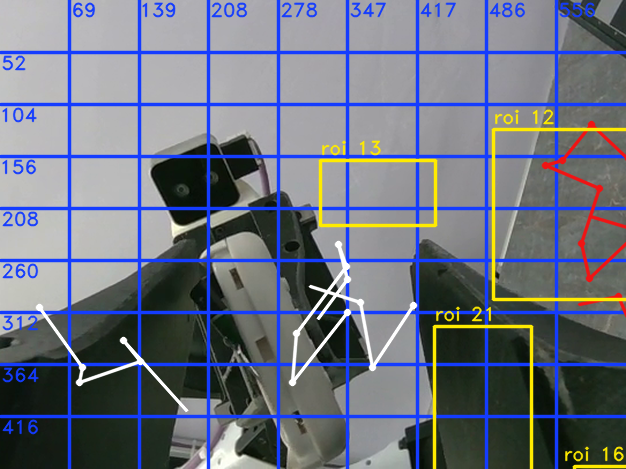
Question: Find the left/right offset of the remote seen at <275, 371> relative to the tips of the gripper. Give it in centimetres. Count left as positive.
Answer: +0.6

